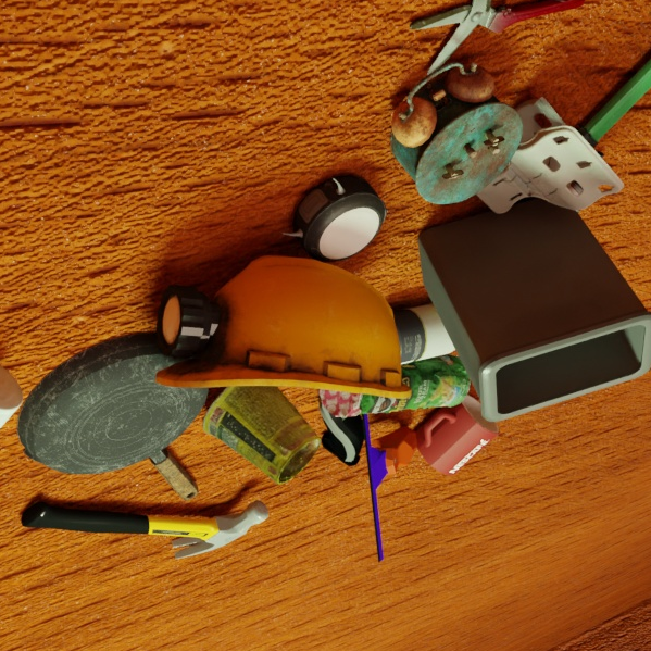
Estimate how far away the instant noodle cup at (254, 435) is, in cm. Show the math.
Edges: (218, 394), (311, 459)
Physical size across the view ≈ 12.7 cm
Apparent size = √((311 - 218)² + (459 - 394)²) = 113 px
Focal length ≈ 1000 px
Distance from the camera = focal length × physical size / apparent size = 1000 × 12.7 / 113 = 112.4 cm
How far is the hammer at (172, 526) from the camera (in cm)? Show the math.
Edges: (21, 520), (265, 520)
Physical size across the view ≈ 29.8 cm
Apparent size = 265 - 21 = 244 px
Distance from the camera = focal length × physical size / apparent size = 1000 × 29.8 / 244 = 122.1 cm
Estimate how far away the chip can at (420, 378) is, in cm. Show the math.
Edges: (320, 403), (468, 377)
Physical size across the view ≈ 19.1 cm
Apparent size = √((468 - 320)² + (403 - 377)²) = 150 px
Distance from the camera = focal length × physical size / apparent size = 1000 × 19.1 / 150 = 127.3 cm
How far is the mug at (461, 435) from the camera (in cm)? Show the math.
Edges: (421, 455), (480, 404)
Physical size across the view ≈ 11.5 cm
Apparent size = √((480 - 421)² + (455 - 404)²) = 78 px
Distance from the camera = focal length × physical size / apparent size = 1000 × 11.5 / 78 = 147.4 cm
